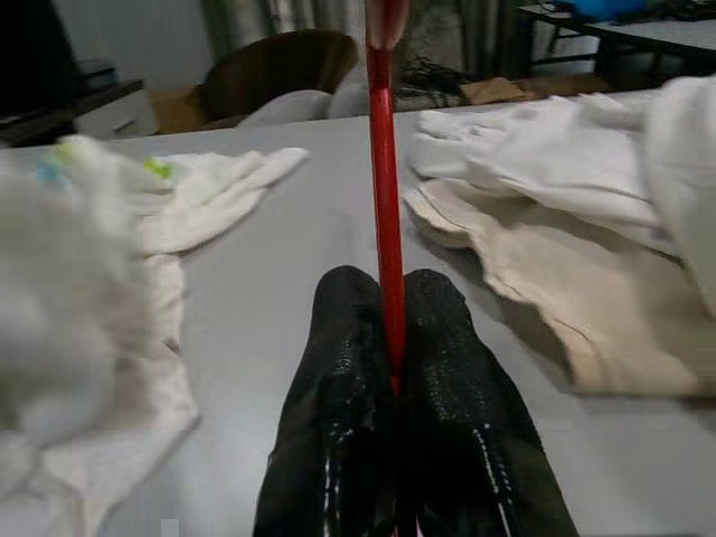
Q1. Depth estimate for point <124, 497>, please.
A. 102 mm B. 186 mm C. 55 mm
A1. B

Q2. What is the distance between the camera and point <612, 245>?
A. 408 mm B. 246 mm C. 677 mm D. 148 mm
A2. B

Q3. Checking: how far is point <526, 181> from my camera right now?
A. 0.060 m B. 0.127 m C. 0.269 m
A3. C

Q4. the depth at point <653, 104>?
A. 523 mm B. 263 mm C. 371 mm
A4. B

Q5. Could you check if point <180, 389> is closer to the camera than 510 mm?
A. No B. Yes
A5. B

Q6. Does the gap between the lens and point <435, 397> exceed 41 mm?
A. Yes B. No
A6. A

